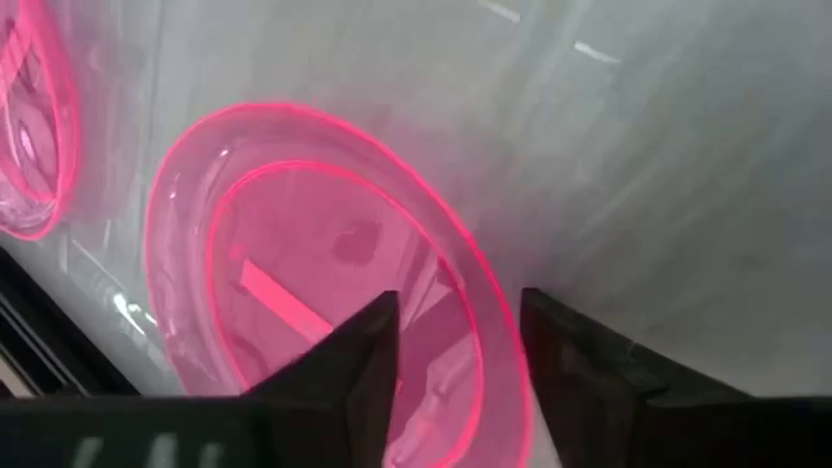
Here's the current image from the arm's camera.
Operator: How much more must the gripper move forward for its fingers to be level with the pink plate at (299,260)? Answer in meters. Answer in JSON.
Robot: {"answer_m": 0.040}
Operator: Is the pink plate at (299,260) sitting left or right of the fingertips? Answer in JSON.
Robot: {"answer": "left"}
